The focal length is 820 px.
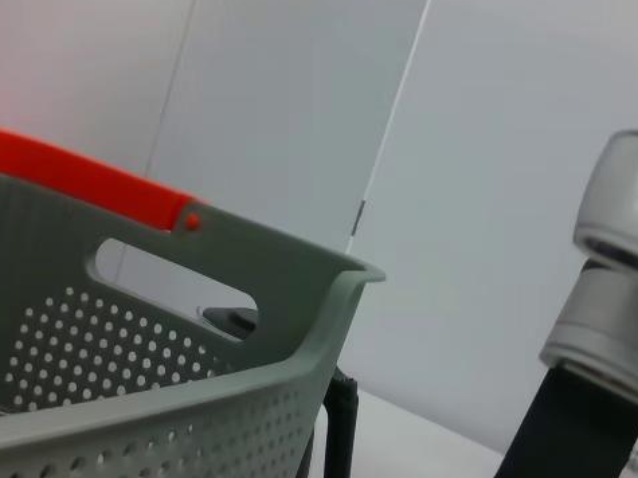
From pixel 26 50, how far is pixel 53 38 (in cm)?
2.1

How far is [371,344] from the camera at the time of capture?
970mm

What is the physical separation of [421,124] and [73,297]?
0.567 meters

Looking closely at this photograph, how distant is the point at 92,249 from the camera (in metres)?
0.469

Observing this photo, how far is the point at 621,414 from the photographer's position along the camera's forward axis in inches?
13.92

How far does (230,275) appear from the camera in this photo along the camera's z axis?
0.434 meters

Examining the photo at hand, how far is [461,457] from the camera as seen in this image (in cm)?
82.7

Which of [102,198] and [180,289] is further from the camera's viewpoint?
[180,289]

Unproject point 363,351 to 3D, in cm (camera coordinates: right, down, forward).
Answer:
(5.3, 13.5, 97.4)

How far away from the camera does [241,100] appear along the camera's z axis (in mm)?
687

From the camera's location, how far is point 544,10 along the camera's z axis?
2.915 ft

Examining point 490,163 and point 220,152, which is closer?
point 220,152

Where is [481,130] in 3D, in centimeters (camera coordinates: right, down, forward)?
(18.1, -12.0, 91.6)

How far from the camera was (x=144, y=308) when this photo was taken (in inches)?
18.00

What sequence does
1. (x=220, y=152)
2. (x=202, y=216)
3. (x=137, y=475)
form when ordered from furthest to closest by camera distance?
1. (x=220, y=152)
2. (x=202, y=216)
3. (x=137, y=475)

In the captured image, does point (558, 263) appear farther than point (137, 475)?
Yes

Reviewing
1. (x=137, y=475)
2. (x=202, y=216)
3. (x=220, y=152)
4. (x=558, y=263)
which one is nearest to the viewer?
(x=137, y=475)

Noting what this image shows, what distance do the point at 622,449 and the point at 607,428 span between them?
1.0 centimetres

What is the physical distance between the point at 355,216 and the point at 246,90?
308mm

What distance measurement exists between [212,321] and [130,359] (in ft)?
0.279

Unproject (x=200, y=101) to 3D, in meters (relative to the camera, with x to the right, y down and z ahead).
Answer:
(-0.091, -0.106, 0.639)

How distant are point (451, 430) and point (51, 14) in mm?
644

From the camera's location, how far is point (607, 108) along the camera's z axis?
86.1 cm
